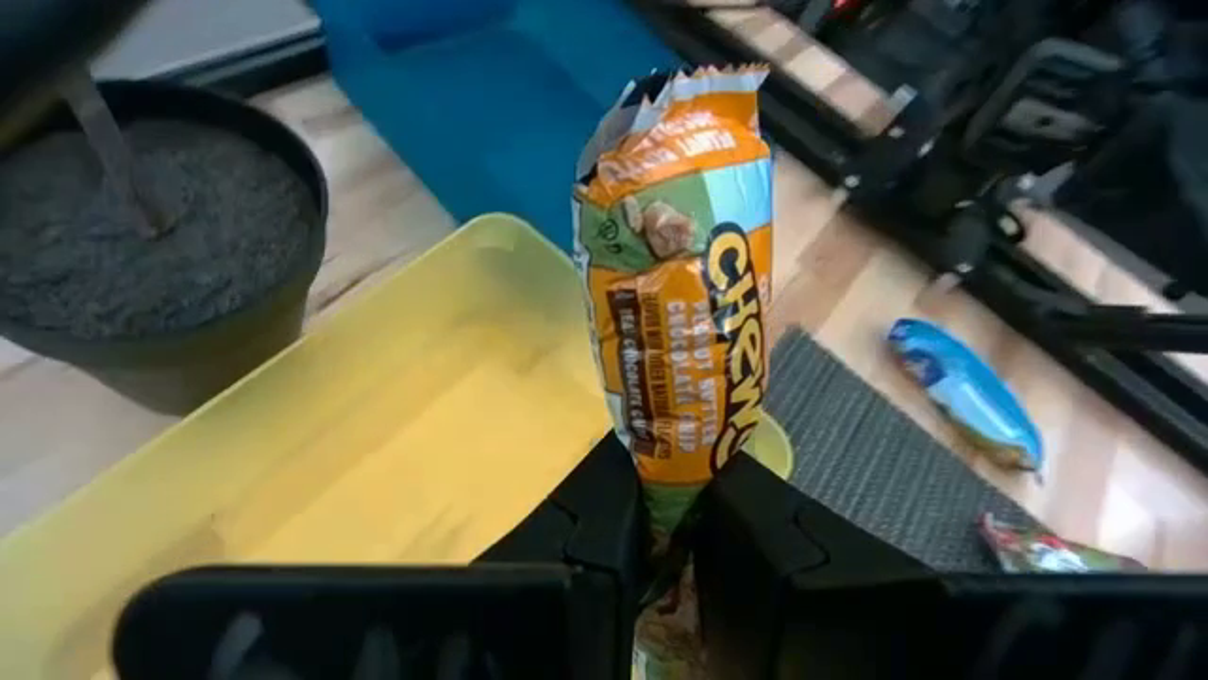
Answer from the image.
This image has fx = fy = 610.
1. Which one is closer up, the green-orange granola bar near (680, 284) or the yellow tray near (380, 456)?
the green-orange granola bar
